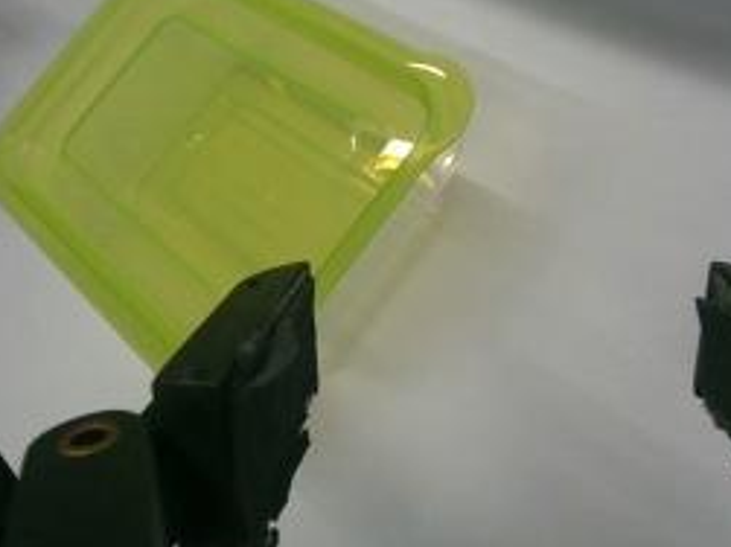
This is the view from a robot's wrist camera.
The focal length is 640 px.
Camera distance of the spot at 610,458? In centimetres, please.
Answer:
16.6
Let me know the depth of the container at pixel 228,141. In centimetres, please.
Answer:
24.7
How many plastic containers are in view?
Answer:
Just one
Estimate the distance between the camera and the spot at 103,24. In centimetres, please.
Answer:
23.3
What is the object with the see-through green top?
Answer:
It is a clear plastic container with a green lid.
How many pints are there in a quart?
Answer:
Two pints
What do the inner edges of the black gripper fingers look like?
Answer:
They look ragged and torn, with a rough, jagged edge.
